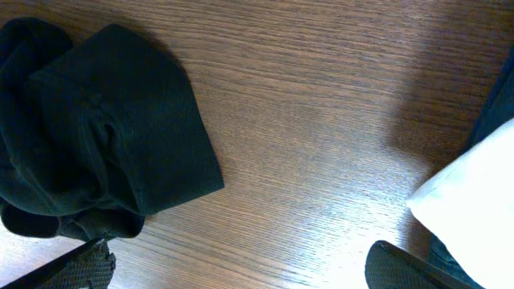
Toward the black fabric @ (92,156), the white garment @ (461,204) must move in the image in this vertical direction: up.
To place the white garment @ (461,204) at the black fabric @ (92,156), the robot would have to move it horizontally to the left in the image.
